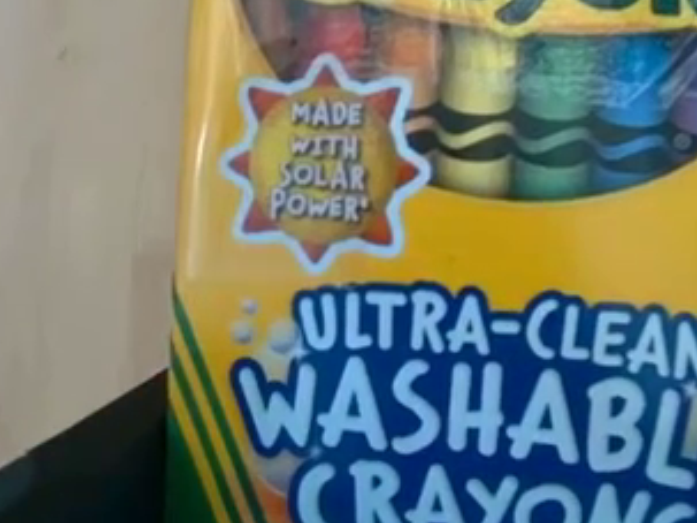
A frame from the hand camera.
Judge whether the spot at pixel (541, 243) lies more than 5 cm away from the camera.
Yes.
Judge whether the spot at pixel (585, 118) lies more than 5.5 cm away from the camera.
Yes.
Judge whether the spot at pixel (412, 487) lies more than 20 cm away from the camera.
No.
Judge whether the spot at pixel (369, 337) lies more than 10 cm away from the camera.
No.
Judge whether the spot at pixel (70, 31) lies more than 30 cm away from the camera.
Yes.
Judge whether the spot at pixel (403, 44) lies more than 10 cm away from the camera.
No.
